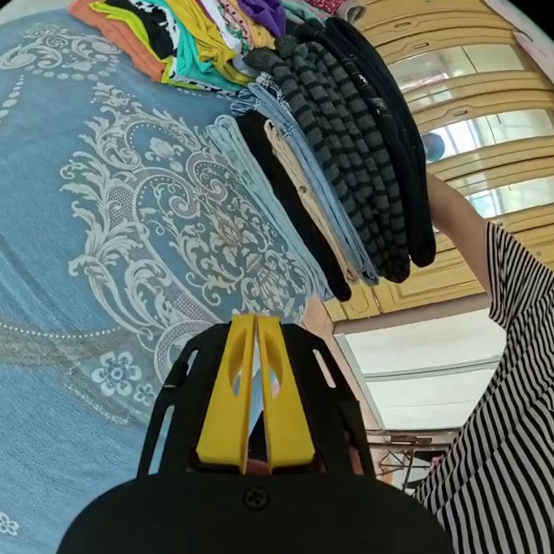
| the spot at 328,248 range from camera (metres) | 0.641 |
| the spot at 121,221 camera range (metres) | 0.305 |
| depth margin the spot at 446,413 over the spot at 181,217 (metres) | 2.313 |
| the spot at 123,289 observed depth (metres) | 0.280 |
